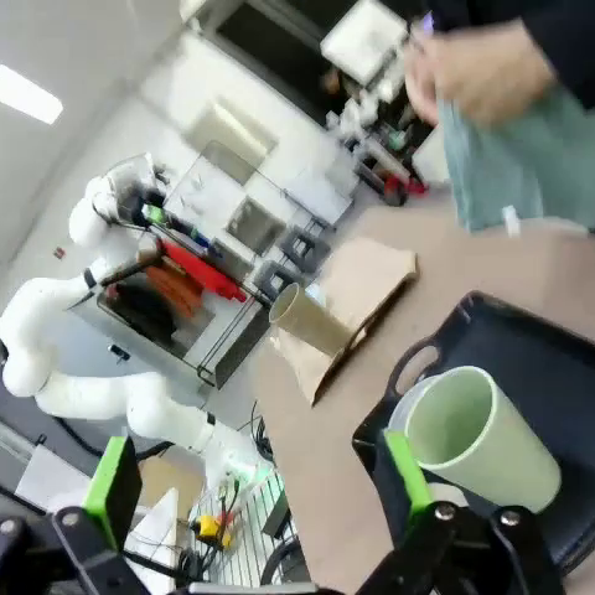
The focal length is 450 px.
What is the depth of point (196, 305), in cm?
443.9
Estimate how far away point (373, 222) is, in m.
1.153
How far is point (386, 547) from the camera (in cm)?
47.7
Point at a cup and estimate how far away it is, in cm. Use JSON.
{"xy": [296, 312], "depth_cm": 79.8}
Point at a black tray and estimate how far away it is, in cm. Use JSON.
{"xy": [577, 391], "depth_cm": 37.5}
